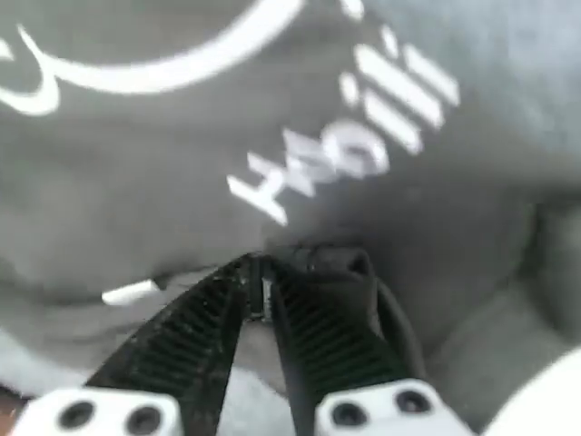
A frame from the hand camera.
- Find the distance between the surface at (199, 100) and the camera.
- around 4.3 in
- Please compute the straight-line distance between the surface at (281, 268) and the surface at (382, 265).
- around 1.4 in
- Is it more than 2 in from the camera to the surface at (577, 111)? Return a boolean.
- true
